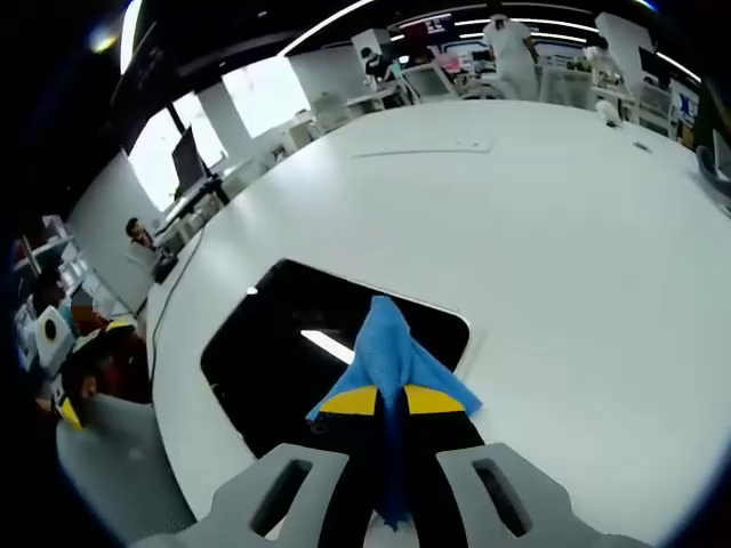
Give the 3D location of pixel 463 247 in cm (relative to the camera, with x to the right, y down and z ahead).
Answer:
(6.9, -2.7, 19.5)

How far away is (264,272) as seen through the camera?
27.1 centimetres

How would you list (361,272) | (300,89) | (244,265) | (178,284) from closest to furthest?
(361,272) < (244,265) < (178,284) < (300,89)

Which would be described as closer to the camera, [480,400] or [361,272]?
[480,400]

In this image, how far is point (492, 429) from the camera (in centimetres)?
10.0

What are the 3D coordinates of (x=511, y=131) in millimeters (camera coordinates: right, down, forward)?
(260, -296, 366)

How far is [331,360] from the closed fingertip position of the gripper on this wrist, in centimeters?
5.3

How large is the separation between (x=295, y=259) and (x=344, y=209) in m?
0.097

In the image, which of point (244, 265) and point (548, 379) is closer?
point (548, 379)

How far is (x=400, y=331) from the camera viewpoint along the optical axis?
126mm

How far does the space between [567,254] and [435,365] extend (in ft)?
0.472

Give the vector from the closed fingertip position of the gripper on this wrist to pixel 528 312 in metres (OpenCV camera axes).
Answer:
(0.085, -0.034, 0.010)

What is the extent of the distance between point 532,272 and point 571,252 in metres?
0.046

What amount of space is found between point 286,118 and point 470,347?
555.0cm

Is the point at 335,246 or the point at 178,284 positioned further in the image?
the point at 178,284

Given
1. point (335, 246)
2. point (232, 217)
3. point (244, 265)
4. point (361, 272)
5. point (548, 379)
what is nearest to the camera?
point (548, 379)

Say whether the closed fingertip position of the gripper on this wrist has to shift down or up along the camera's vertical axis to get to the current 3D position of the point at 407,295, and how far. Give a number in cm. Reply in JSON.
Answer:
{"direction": "up", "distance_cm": 4.4}

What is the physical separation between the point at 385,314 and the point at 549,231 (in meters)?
0.166

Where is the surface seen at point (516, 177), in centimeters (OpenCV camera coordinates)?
(16.7, -12.6, 24.4)

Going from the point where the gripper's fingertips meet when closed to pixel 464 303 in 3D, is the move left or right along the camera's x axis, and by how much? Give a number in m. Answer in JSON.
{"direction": "right", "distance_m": 0.046}

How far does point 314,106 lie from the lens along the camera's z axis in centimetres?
276.4

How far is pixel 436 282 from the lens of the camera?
180 millimetres

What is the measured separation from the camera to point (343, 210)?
1.010 ft

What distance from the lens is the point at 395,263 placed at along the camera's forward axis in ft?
0.682

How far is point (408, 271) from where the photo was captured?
19.7 cm

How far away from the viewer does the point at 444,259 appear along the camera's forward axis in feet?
0.630

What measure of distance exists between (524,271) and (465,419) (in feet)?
0.417
